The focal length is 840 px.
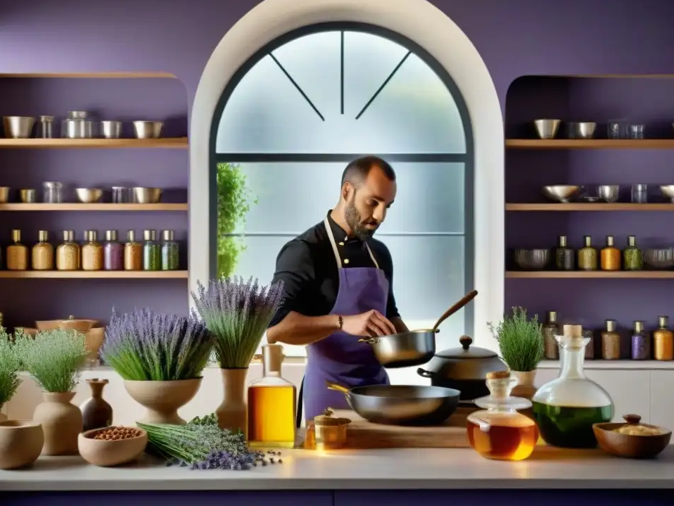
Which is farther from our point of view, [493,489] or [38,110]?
[38,110]

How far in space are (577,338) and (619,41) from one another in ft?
10.0

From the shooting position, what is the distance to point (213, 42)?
4755 millimetres

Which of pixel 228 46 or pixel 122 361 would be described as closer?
pixel 122 361

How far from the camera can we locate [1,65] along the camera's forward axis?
470cm

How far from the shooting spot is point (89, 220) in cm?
512

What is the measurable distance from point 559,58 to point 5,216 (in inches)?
135

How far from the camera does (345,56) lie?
5269 millimetres

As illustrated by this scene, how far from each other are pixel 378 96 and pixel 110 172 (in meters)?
1.73

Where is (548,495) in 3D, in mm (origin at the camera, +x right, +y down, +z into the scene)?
(499, 573, 1984)

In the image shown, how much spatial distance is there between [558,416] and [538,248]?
2.83 m

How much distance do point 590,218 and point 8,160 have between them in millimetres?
3576

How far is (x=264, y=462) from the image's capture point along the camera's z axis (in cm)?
212

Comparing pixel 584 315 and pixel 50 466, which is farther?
pixel 584 315

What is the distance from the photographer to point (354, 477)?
1.97 m

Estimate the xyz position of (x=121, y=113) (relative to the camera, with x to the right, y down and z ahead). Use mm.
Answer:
(-1313, -848, 5111)

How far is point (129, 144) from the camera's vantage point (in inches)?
189

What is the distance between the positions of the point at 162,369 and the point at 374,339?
691 mm

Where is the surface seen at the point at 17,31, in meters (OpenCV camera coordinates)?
(-1.79, -1.24, 4.71)

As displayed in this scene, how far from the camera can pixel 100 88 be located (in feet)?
16.8

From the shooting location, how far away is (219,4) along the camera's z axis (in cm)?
475
